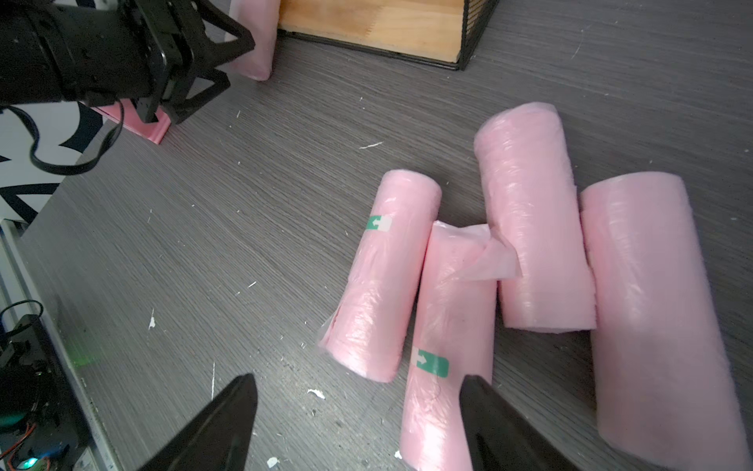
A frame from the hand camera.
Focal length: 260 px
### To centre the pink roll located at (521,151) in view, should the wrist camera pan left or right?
right

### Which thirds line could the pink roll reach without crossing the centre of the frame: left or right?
right

